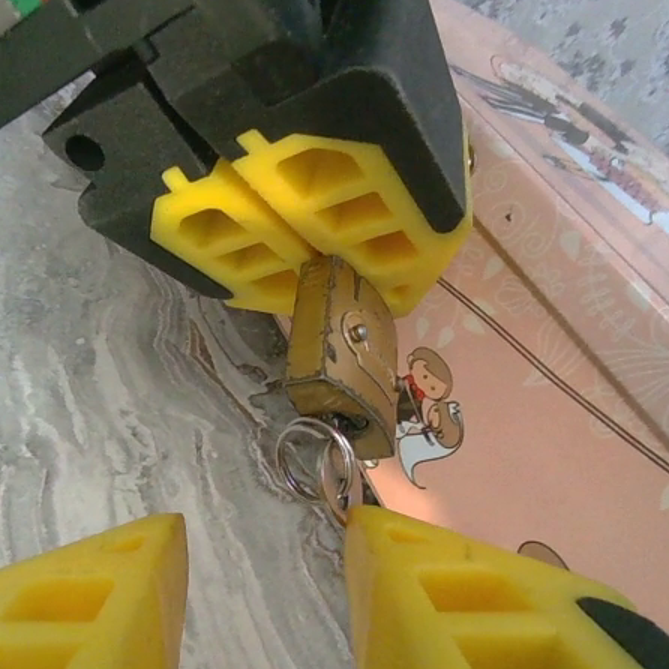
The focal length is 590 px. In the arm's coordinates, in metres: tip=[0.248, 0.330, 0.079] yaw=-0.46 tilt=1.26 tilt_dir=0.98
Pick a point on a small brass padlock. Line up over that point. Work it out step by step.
Small brass padlock: pixel (341, 350)
Going straight down, the gripper lands at: (170, 651)
Error right in the image ≈ 0.005 m
Error up in the image ≈ 0.022 m
Image right, in the arm's axes = (cos(yaw), sin(yaw)) = (cos(-0.46), sin(-0.46)) = (0.896, -0.444)
Image up, in the arm's axes = (-sin(yaw), cos(yaw)) = (0.444, 0.896)
Move = error right * image right + error up * image up = 0.005 * (0.896, -0.444) + 0.022 * (0.444, 0.896) = (0.014, 0.017) m
Goal = tip + move = (0.248, 0.330) + (0.014, 0.017) = (0.262, 0.347) m
Distance to move = sqrt(0.014^2 + 0.017^2) = 0.022 m
Lined up already (within 0.02 m)? 0.022 >= 0.02, so no
